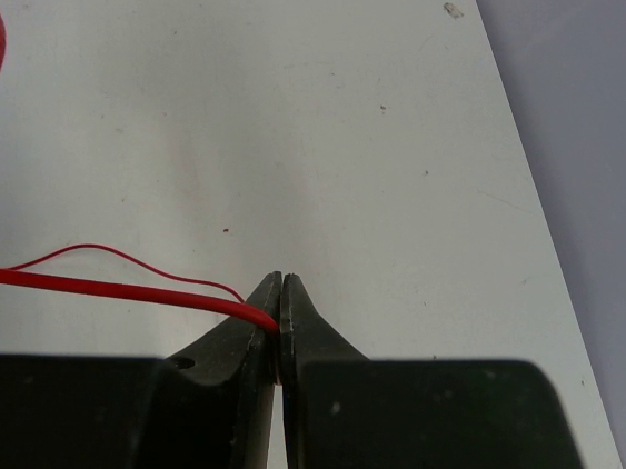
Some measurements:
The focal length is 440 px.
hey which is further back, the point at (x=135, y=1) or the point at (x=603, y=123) the point at (x=603, y=123)
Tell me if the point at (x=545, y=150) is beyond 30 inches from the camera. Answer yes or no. no
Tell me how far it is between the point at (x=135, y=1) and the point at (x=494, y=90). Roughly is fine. 18 inches
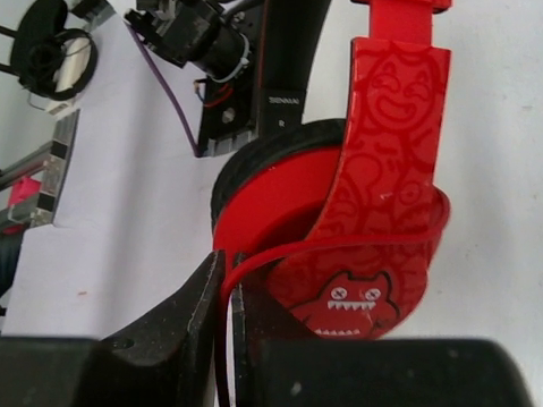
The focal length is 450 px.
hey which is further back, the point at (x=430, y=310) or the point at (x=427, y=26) the point at (x=430, y=310)
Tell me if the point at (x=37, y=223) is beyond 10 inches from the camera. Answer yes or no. yes
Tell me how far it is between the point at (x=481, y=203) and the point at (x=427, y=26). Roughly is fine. 9 inches
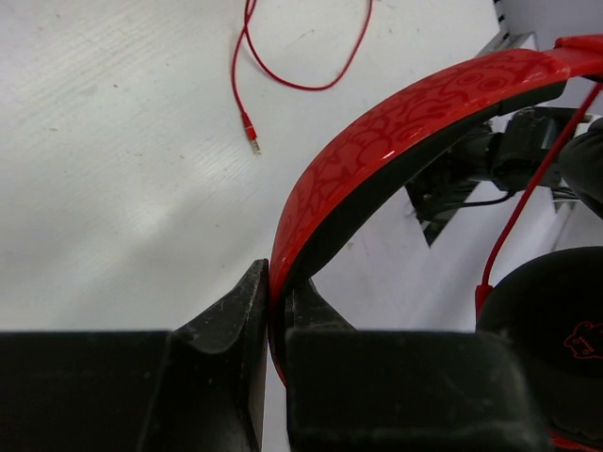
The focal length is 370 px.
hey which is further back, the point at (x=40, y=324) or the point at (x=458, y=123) the point at (x=40, y=324)
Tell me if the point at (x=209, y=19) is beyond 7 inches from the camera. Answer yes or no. yes
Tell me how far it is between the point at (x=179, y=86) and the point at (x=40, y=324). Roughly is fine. 8 inches
